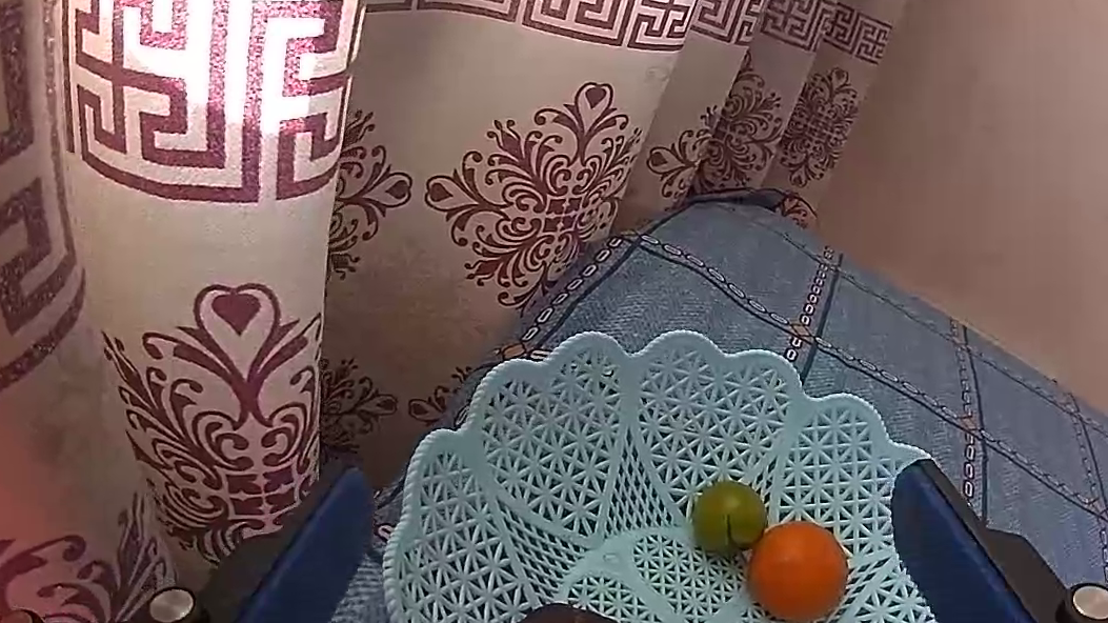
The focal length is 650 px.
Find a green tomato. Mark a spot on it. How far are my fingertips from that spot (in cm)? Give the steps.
Where the fingertips would meet: at (626, 457), depth ≈ 13.1 cm
Green tomato: at (730, 517), depth ≈ 22.8 cm
Forward = object depth - fingertip depth = 22.8 - 13.1 = 9.7 cm
Right of the fingertips ≈ 3.8 cm
Down from the fingertips ≈ 5.0 cm
Straight-line distance = sqrt(forward^2 + right^2 + down^2) = sqrt(9.7^2 + 3.8^2 + 5.0^2) = 11.6 cm
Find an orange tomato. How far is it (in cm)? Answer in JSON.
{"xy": [801, 569], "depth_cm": 21.1}
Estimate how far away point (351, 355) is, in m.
0.357
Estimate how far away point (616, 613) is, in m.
0.207
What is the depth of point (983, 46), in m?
0.895
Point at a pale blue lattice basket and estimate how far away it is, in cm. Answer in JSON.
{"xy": [567, 479], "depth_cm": 23.1}
